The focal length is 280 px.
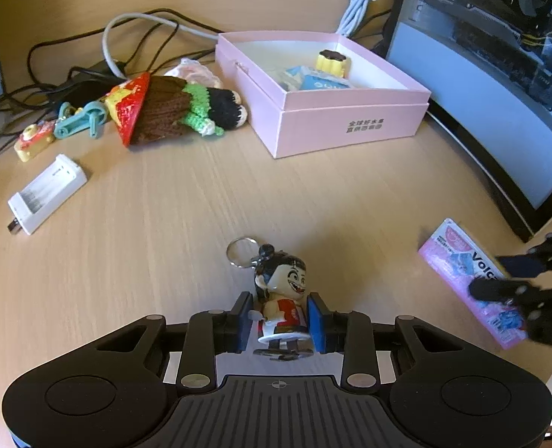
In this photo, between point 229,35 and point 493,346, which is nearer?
point 493,346

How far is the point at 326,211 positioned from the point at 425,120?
0.922 ft

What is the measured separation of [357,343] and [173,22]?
0.447 meters

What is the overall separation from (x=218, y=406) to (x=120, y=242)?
178 millimetres

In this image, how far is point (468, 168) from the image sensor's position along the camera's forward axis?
1.045 ft

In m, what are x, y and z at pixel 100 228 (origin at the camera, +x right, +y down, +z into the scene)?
(-0.143, 0.003, 0.197)

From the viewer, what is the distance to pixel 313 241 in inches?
8.44

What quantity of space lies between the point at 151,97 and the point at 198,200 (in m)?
0.105

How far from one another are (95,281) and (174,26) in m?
0.367

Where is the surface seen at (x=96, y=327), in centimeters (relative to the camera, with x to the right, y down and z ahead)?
(-12.1, 6.8, 15.2)

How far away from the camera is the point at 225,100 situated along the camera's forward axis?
0.264 meters

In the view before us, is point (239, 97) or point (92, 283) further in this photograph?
point (239, 97)

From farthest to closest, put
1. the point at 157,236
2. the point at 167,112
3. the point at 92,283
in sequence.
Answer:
1. the point at 167,112
2. the point at 157,236
3. the point at 92,283

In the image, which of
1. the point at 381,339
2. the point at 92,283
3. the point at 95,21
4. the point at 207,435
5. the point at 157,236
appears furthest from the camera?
the point at 95,21

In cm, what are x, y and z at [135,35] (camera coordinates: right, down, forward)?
(-21.5, -29.1, 31.9)

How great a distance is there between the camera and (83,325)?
15.0 cm

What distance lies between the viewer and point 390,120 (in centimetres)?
28.5

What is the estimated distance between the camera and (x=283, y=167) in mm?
261

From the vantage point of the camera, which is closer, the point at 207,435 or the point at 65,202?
the point at 207,435

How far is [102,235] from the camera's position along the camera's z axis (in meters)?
0.193

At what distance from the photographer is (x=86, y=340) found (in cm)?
14.4

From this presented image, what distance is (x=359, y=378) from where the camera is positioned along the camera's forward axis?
0.060 meters

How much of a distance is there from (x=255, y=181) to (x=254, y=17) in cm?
32.3
